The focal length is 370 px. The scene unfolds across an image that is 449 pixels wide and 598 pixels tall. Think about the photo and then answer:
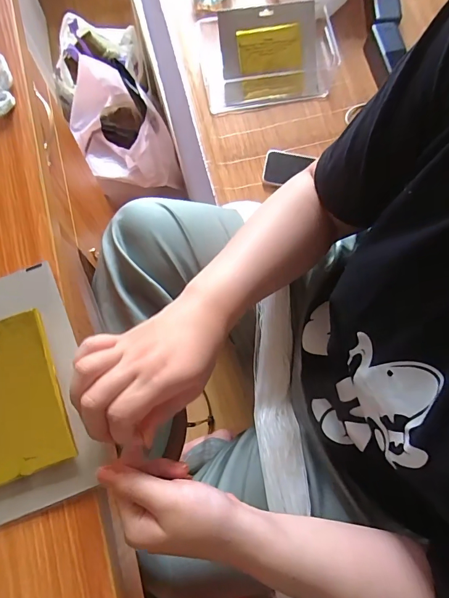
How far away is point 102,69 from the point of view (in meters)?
1.027

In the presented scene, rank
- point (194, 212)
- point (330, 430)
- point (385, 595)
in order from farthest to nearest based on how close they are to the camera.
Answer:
point (194, 212) → point (330, 430) → point (385, 595)

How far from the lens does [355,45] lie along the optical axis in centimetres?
85.3

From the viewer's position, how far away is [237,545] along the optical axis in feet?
0.827

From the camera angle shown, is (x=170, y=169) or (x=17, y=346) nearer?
(x=17, y=346)

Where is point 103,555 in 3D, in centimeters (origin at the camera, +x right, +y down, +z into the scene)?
(-9.2, 19.7, 26.0)

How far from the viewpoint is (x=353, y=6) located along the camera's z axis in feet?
2.846

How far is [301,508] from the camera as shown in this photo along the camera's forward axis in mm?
421

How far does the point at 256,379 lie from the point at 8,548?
329 millimetres

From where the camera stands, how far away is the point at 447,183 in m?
0.252

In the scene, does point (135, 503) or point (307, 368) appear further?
point (307, 368)

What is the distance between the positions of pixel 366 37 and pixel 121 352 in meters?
0.891

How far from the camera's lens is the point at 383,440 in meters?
0.325

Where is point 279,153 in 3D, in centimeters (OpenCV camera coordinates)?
(10.7, -27.9, 77.3)

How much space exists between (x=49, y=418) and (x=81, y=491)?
6.1cm

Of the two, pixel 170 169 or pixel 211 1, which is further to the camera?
pixel 170 169

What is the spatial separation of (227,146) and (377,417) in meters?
0.623

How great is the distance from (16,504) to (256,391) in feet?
1.024

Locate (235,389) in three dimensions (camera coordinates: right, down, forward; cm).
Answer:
(2.8, 25.8, 99.2)

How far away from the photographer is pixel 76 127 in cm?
109.9

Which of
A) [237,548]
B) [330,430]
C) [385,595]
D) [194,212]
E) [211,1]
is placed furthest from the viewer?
[211,1]

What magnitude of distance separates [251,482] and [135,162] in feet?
2.723

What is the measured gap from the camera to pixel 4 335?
294mm
